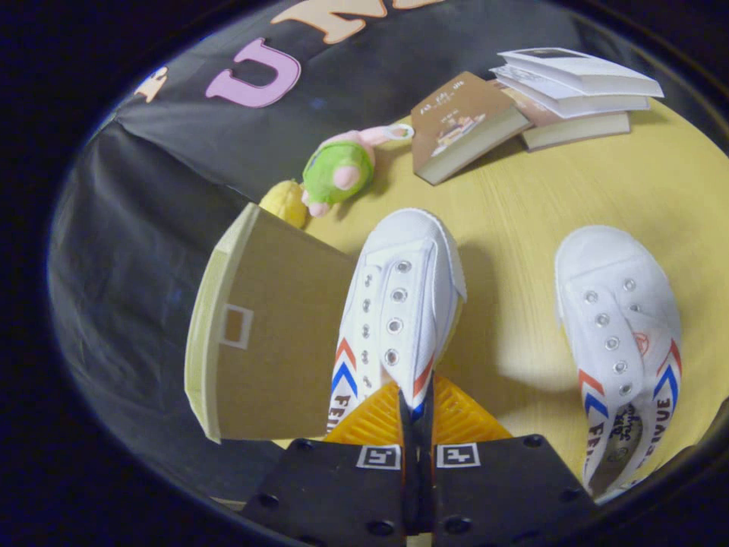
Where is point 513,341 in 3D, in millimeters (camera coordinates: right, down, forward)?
(127, 69, 181)

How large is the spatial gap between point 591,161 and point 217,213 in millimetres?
1100

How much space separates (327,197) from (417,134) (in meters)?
0.19

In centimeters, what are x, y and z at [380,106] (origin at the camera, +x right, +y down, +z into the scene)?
(1.0, -56.8, 58.4)

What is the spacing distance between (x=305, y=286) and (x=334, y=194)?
0.22 metres

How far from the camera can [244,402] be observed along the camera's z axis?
18.6cm

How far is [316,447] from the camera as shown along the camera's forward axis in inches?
2.57

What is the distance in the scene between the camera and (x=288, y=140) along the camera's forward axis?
2.342ft

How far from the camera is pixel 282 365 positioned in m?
0.23

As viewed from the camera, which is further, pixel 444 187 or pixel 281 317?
pixel 444 187

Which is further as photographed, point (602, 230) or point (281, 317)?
point (281, 317)

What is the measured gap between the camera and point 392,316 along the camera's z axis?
13.1cm

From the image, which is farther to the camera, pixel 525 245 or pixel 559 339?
pixel 525 245

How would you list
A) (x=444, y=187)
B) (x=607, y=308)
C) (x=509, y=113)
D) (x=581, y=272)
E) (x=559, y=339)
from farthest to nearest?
(x=444, y=187) → (x=509, y=113) → (x=559, y=339) → (x=581, y=272) → (x=607, y=308)

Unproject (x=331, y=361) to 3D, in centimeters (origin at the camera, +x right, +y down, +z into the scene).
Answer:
(-4.3, 11.8, 27.9)

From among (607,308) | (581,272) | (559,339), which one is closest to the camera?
(607,308)

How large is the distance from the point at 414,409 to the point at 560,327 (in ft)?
0.48

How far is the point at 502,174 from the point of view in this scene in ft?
0.79

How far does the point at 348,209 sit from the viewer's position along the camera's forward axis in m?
0.46

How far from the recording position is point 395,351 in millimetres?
124

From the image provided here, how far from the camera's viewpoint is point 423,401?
106 mm

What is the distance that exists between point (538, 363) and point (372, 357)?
0.14 meters

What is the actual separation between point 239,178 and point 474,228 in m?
0.97
